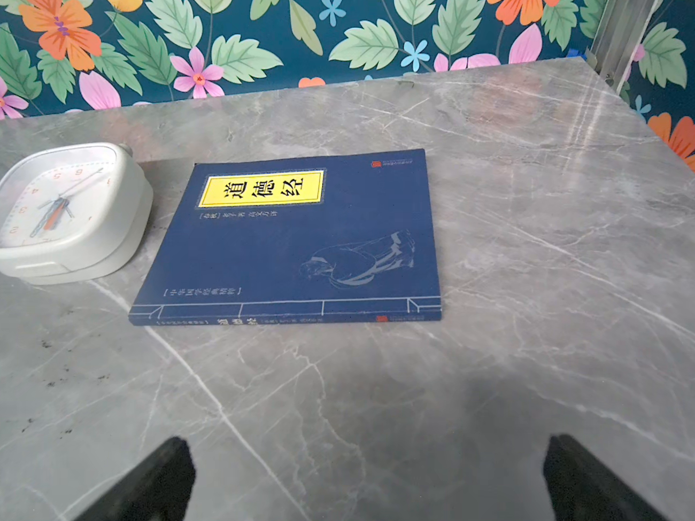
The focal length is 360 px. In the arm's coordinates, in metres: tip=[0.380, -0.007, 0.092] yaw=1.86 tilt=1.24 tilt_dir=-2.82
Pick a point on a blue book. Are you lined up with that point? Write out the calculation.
Blue book: at (298, 239)
Where the gripper would land if lowered straight down: (378, 514)
Error right in the picture ≈ -0.045 m
Error up in the picture ≈ 0.136 m
Picture right, in the arm's axes = (cos(yaw), sin(yaw)) = (cos(1.86), sin(1.86)) = (-0.285, 0.958)
Picture up, in the arm's axes = (-sin(yaw), cos(yaw)) = (-0.958, -0.285)
Move = error right * picture right + error up * picture up = -0.045 * (-0.285, 0.958) + 0.136 * (-0.958, -0.285) = (-0.117, -0.082) m
Goal = tip + move = (0.380, -0.007) + (-0.117, -0.082) = (0.263, -0.089) m
Length of the move = sqrt((-0.117)^2 + (-0.082)^2) = 0.143 m
Lined up (within 0.02 m)? 0.143 >= 0.02, so no
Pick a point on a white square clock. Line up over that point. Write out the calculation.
White square clock: at (60, 224)
Where the gripper would land if lowered straight down: (378, 514)
Error right in the picture ≈ -0.196 m
Error up in the picture ≈ 0.142 m
Picture right, in the arm's axes = (cos(yaw), sin(yaw)) = (cos(1.86), sin(1.86)) = (-0.285, 0.958)
Picture up, in the arm's axes = (-sin(yaw), cos(yaw)) = (-0.958, -0.285)
Move = error right * picture right + error up * picture up = -0.196 * (-0.285, 0.958) + 0.142 * (-0.958, -0.285) = (-0.080, -0.228) m
Goal = tip + move = (0.380, -0.007) + (-0.080, -0.228) = (0.300, -0.235) m
Length of the move = sqrt((-0.080)^2 + (-0.228)^2) = 0.242 m
Lined up already (within 0.02 m)? 0.242 >= 0.02, so no
